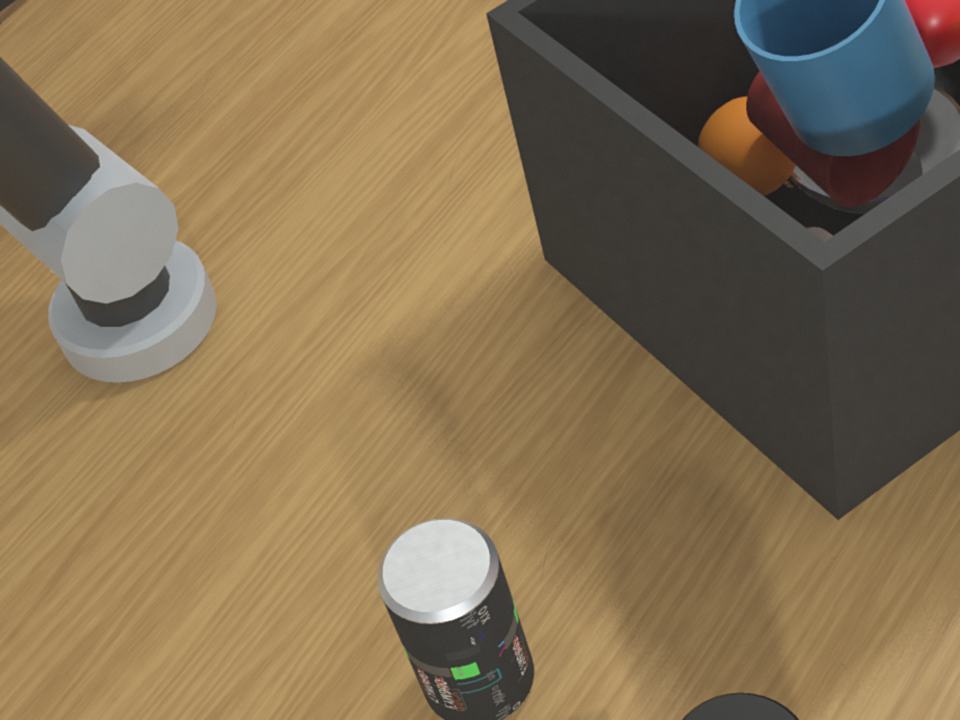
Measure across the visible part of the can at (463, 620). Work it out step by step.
True size ≈ 6.3 cm
Edges: (401, 641), (513, 604)
Size in pixels = √((513 − 401)² + (641 − 604)²) = 118 px
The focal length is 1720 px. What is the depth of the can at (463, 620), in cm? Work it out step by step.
Depth = focal length × true size ÷ size in pixels = 1720 × 6.3 ÷ 118 = 91.8 cm
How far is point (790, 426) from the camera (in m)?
1.009
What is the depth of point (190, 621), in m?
1.071
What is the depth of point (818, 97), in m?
0.956
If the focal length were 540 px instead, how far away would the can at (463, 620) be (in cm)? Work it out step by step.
Depth = focal length × true size ÷ size in pixels = 540 × 6.3 ÷ 118 = 28.8 cm
